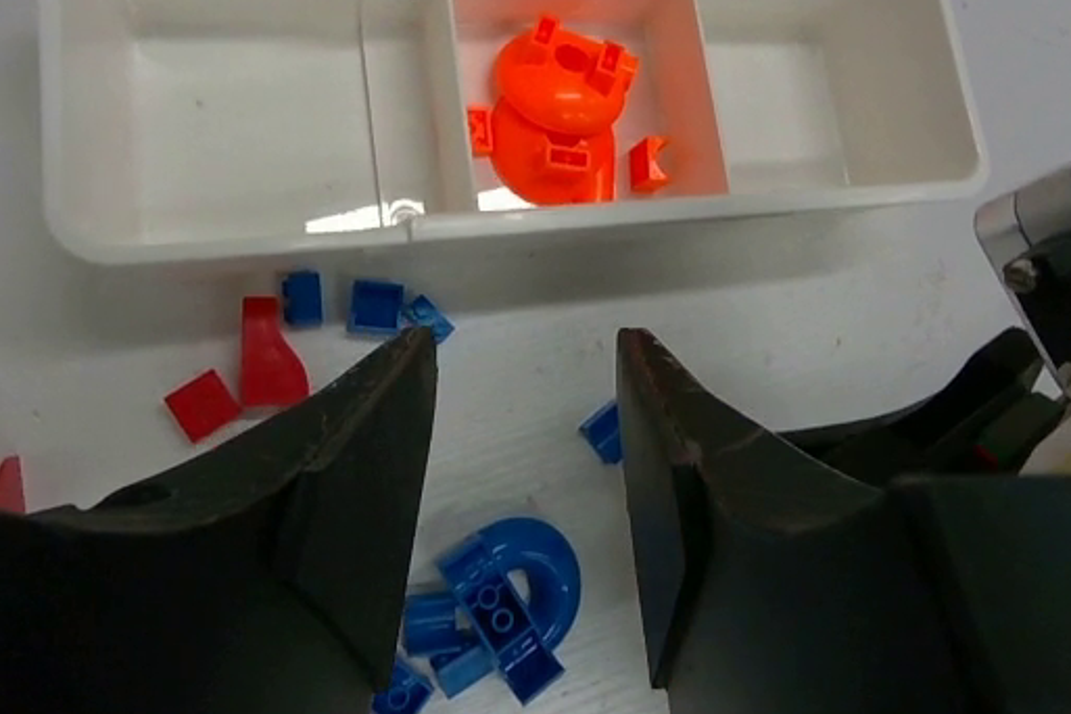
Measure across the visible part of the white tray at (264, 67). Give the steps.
Actual size ≈ 27.9 cm
Edges: (43, 78), (961, 56)
Size in the image = √((961 − 43)² + (78 − 56)²) = 918 px
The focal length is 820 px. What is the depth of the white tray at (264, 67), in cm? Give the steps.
Depth = focal length × actual size / size in the image = 820 × 27.9 / 918 = 24.9 cm
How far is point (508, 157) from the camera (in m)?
0.277
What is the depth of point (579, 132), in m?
0.278
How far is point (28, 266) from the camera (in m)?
0.236
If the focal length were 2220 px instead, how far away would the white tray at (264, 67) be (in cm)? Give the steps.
Depth = focal length × actual size / size in the image = 2220 × 27.9 / 918 = 67.5 cm
